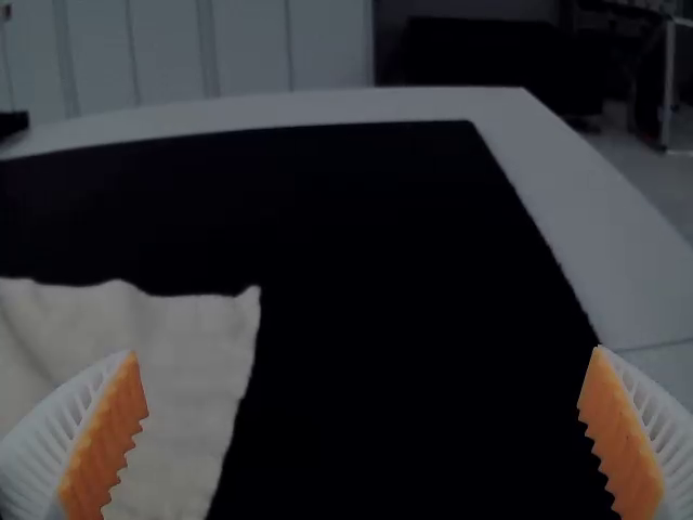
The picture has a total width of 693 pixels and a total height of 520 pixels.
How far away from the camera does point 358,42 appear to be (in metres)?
3.344

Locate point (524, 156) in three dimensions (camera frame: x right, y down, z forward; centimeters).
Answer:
(23.0, -15.5, 77.1)

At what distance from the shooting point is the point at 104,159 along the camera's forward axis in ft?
2.584

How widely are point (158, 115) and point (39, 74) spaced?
3.100m

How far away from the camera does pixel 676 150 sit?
289.8 cm

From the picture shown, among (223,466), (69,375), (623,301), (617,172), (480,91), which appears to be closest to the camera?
(223,466)

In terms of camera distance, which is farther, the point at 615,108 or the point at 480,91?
the point at 615,108

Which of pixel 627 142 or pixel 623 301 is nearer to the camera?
pixel 623 301

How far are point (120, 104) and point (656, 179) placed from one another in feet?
10.582

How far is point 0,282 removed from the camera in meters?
0.505

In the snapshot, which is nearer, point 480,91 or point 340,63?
point 480,91

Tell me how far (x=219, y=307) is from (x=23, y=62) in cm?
383.4

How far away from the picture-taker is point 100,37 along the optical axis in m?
3.245

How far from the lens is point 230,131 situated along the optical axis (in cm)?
85.3

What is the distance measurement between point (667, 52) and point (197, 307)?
10.265 ft

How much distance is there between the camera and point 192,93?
138.21 inches

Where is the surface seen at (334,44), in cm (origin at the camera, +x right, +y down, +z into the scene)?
(-12.1, -135.0, 335.5)

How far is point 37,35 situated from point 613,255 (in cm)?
388.7

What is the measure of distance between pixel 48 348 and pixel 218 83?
3349 millimetres

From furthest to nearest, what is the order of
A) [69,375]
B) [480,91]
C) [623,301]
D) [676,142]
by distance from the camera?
1. [676,142]
2. [480,91]
3. [623,301]
4. [69,375]

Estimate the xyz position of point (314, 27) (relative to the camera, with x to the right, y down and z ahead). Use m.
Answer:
(-0.236, -1.445, 3.290)

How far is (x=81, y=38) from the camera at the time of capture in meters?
3.231

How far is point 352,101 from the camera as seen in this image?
101.1cm
